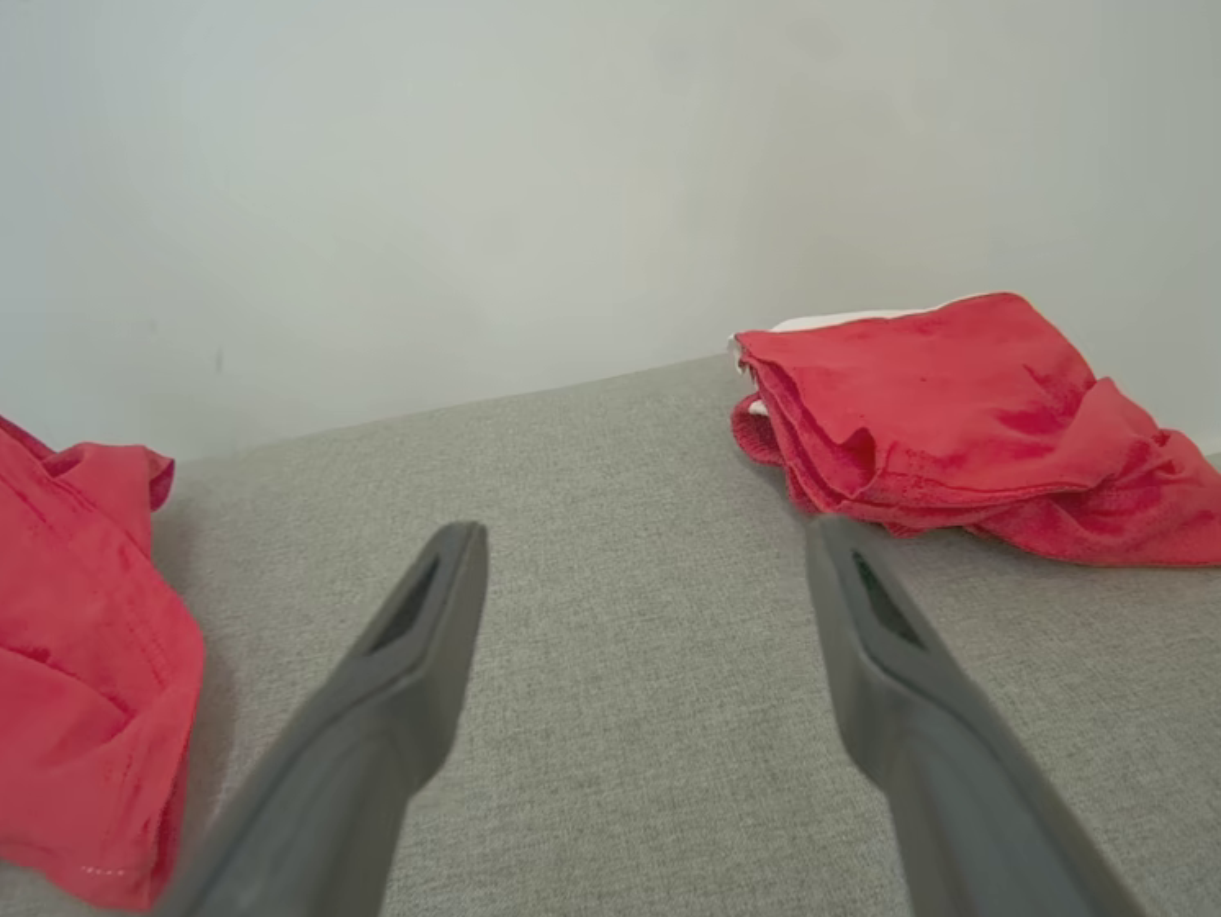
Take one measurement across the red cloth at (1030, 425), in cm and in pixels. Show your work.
True size ≈ 16.7 cm
Opposite edges: (754, 383), (1199, 452)
Apparent size = sqrt((1199 - 754)^2 + (452 - 383)^2) = 450 px
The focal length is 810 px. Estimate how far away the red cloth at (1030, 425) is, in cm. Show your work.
Distance from the camera = focal length * true size / apparent size = 810 * 16.7 / 450 = 30.1 cm
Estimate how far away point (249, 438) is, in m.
0.615
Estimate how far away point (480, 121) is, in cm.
54.5
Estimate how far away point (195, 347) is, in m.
0.577
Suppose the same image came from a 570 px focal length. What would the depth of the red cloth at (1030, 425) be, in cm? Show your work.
Distance from the camera = focal length * true size / apparent size = 570 * 16.7 / 450 = 21.2 cm
